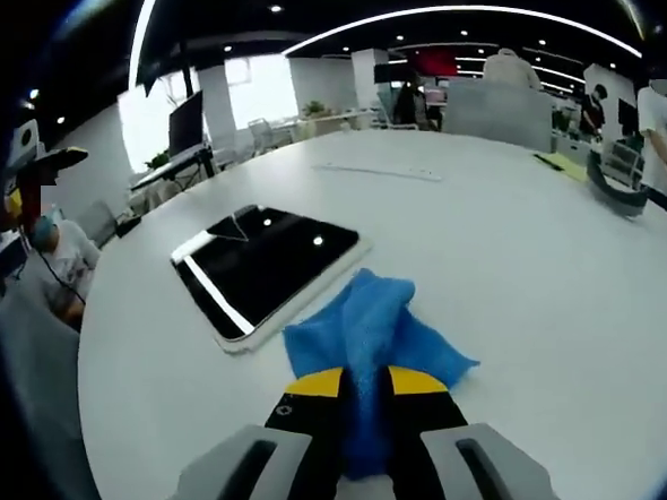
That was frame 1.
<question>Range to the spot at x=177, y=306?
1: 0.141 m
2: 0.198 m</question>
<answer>2</answer>
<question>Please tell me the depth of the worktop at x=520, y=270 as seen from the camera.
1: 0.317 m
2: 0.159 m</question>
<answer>2</answer>
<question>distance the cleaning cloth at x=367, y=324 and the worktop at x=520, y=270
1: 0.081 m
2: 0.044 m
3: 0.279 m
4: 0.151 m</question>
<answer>4</answer>
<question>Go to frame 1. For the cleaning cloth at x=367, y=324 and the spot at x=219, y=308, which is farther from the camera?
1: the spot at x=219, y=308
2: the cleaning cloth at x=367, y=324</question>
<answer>1</answer>
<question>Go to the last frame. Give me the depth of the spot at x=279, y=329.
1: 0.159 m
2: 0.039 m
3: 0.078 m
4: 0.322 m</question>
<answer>1</answer>
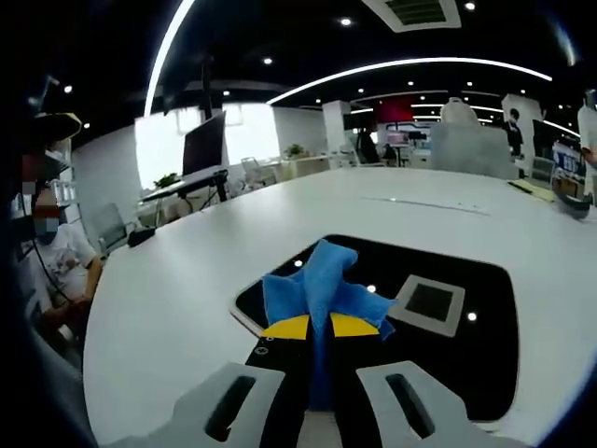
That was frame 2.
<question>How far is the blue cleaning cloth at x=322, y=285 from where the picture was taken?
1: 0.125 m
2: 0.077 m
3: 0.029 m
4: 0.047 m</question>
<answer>1</answer>
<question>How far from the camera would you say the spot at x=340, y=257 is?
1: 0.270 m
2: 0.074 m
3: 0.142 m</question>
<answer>3</answer>
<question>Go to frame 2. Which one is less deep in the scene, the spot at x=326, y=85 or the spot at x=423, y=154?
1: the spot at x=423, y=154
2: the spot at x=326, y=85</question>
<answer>1</answer>
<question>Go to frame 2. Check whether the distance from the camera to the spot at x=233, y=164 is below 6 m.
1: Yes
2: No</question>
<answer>1</answer>
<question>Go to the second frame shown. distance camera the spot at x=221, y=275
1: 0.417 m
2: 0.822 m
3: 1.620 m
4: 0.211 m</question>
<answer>4</answer>
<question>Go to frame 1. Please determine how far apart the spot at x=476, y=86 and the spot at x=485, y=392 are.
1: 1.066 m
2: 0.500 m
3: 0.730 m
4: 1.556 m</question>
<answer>1</answer>
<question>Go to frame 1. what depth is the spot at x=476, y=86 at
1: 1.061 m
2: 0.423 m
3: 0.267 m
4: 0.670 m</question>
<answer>4</answer>
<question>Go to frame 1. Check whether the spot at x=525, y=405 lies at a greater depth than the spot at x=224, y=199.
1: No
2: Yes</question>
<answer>1</answer>
